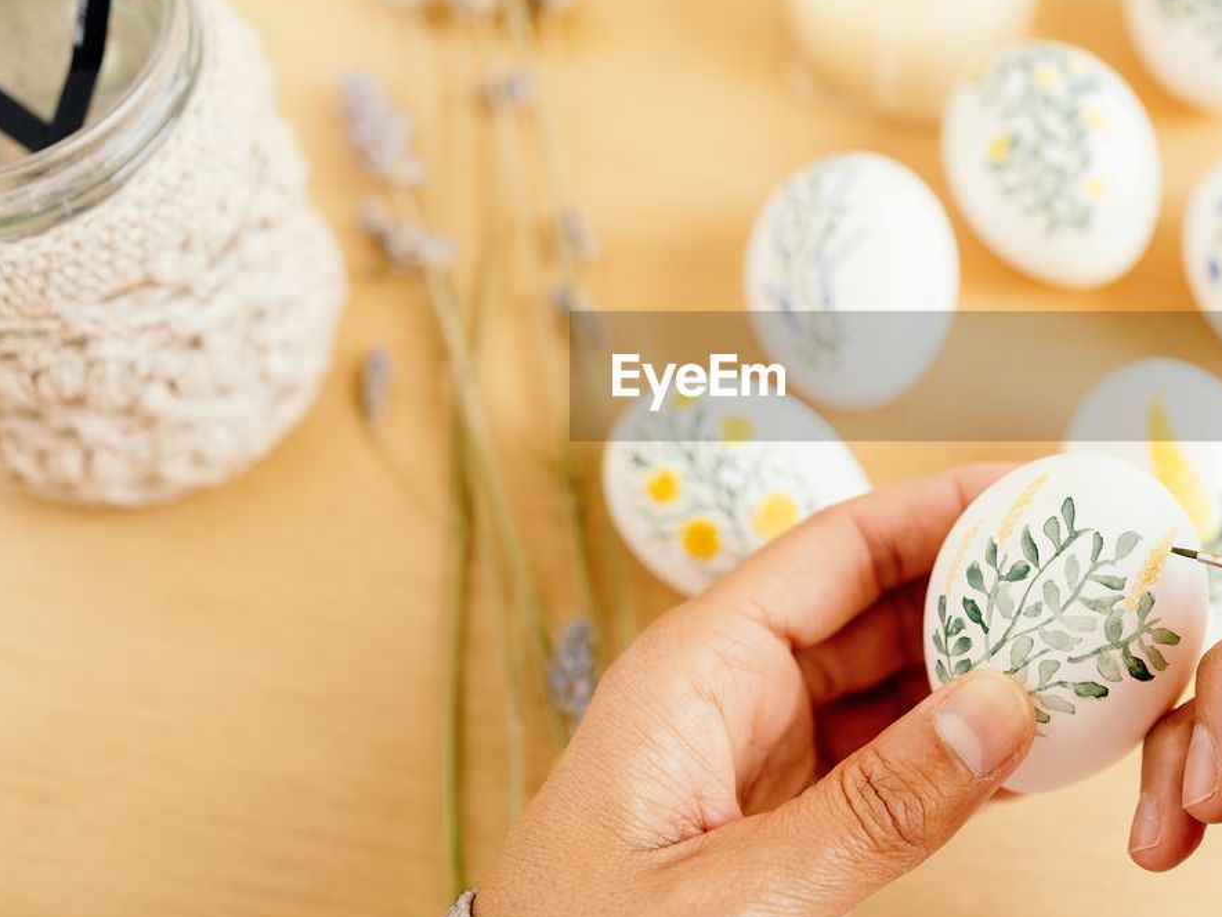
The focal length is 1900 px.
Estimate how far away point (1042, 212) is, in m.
0.393
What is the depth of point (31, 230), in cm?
32.2
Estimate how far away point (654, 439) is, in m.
0.372
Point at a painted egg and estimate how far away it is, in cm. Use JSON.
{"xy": [1070, 606], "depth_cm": 30.3}
